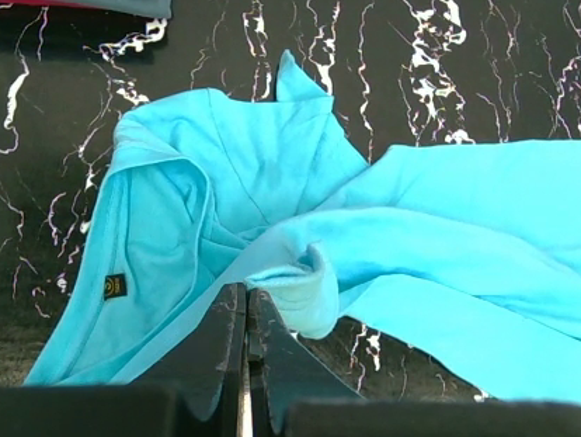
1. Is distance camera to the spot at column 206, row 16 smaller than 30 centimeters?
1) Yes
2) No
2
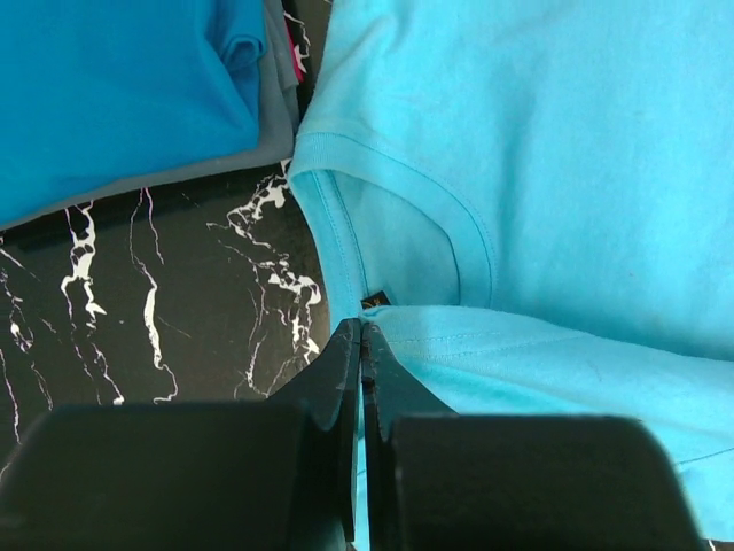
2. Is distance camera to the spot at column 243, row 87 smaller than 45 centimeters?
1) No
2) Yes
2
